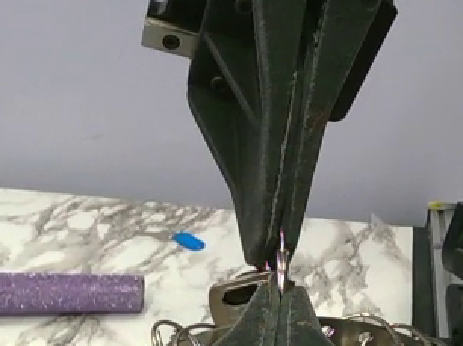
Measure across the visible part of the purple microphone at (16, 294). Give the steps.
Real size ≈ 4.0 cm
Endpoints: (16, 274), (16, 315)
Size in the image = 315 - 274 = 41 px
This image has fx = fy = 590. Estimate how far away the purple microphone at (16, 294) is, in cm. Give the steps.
Distance from the camera = focal length × real size / size in the image = 590 × 4.0 / 41 = 57.6 cm
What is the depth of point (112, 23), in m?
0.79
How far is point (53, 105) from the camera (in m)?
0.85
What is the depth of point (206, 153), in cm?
85.3
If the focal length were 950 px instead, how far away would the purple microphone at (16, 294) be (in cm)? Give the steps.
Distance from the camera = focal length × real size / size in the image = 950 × 4.0 / 41 = 92.7 cm
